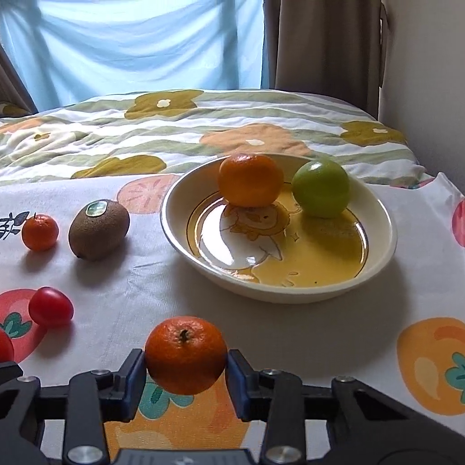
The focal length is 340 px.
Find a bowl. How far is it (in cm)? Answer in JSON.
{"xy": [194, 208], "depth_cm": 31.2}
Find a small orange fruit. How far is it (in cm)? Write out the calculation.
Location: (187, 351)
Opposite edges: (145, 355), (226, 355)
Apparent span = 226 - 145 = 81 px
True span ≈ 3.3 cm
Depth = focal length * true span / apparent span = 340 * 3.3 / 81 = 13.9 cm
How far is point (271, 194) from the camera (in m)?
0.285
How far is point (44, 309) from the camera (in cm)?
22.9
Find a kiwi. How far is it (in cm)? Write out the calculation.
Location: (99, 227)
Opposite edges: (77, 257), (118, 203)
Apparent span = sqrt((118 - 77)^2 + (257 - 203)^2) = 68 px
True span ≈ 5.9 cm
Depth = focal length * true span / apparent span = 340 * 5.9 / 68 = 29.5 cm
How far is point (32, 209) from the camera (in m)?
0.367
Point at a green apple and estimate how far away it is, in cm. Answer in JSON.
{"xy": [319, 186], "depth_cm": 26.8}
